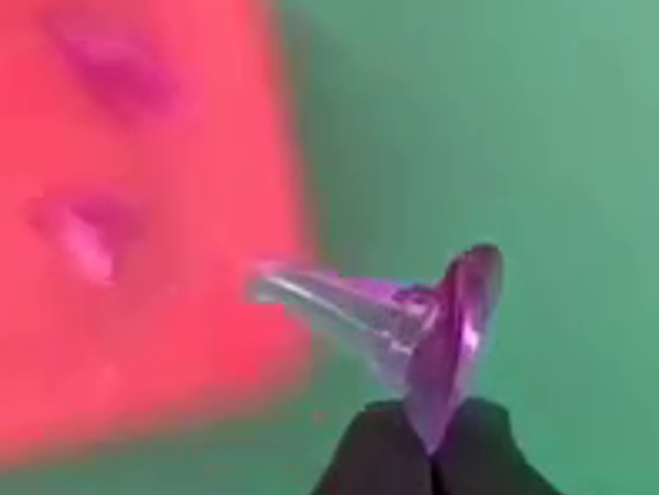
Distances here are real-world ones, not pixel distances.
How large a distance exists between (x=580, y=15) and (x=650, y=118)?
29 millimetres

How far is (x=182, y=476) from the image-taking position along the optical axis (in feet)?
0.78

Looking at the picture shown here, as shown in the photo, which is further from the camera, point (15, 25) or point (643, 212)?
point (15, 25)

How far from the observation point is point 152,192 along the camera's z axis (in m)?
0.26

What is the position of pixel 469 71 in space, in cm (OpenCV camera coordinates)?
(3.1, -3.9, 24.1)

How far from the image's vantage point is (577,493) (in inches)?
8.20

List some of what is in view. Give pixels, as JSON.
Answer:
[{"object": "small purple cone-shaped trinket", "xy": [413, 312]}]

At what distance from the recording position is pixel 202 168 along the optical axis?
188mm

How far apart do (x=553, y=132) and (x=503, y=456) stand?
0.487 feet

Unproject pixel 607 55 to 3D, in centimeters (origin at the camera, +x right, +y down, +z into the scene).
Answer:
(5.8, -4.1, 23.1)

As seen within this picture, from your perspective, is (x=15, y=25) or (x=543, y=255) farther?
(x=15, y=25)

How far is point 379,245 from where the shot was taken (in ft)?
0.78

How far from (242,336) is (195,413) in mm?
38

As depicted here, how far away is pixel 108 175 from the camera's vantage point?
266mm

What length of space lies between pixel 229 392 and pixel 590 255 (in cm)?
8.2

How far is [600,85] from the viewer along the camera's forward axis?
22.9 cm

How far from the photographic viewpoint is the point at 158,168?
0.26m
